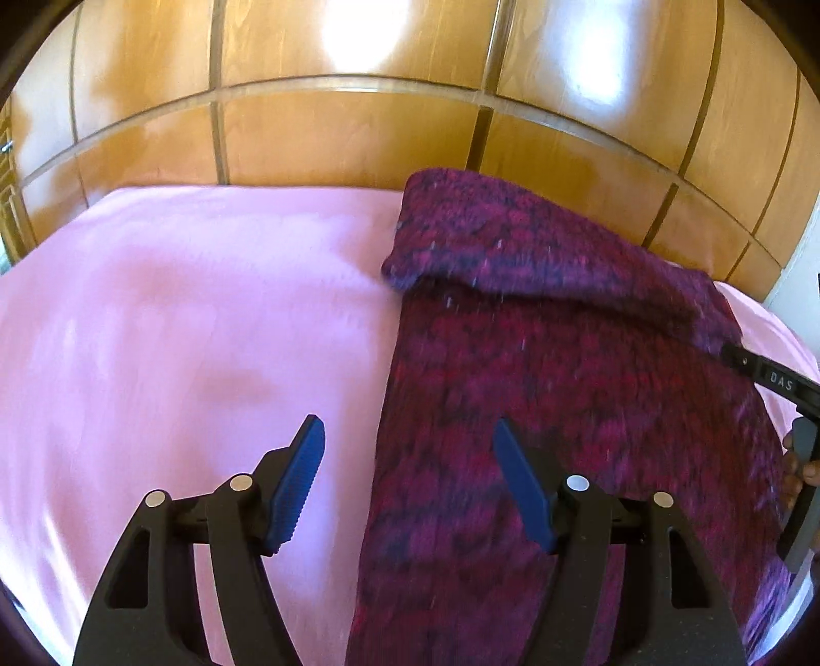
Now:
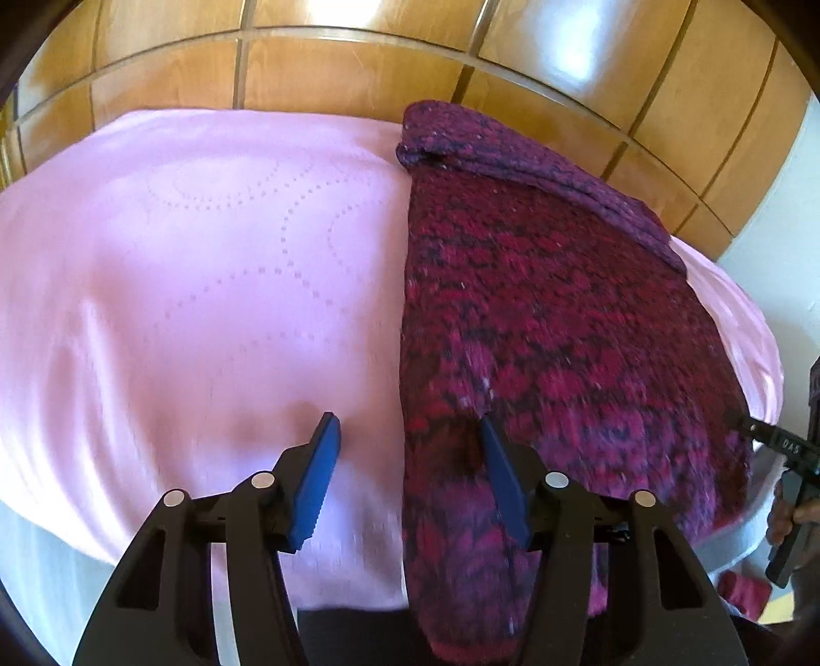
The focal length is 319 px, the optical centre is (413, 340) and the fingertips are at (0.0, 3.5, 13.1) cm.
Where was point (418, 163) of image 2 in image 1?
[412, 286]
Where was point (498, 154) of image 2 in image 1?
[530, 269]
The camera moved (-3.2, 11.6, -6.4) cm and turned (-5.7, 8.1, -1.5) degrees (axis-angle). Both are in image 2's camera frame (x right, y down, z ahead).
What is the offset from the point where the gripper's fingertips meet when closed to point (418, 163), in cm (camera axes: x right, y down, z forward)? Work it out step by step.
Match in image 1: (412, 286)
Lens distortion: too large to triangulate
Depth ≈ 26.3 cm
Right of the camera ≈ 0.5 cm
Down from the camera ≈ -16.5 cm
Offset = (right, down, depth) - fingertips = (0.5, -16.5, 26.3) - (0.0, 3.5, 13.1) = (0.5, -20.0, 13.2) cm
Is that point where the fingertips would close? no
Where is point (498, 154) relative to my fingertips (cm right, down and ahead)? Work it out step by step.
Match in image 1: (530, 269)
Lens distortion: too large to triangulate
Depth ≈ 25.6 cm
Right of the camera ≈ 8.1 cm
Down from the camera ≈ -17.7 cm
Offset = (right, down, depth) - fingertips = (8.1, -17.7, 25.6) - (0.0, 3.5, 13.1) = (8.1, -21.2, 12.5) cm
Is that point where the fingertips would close? no
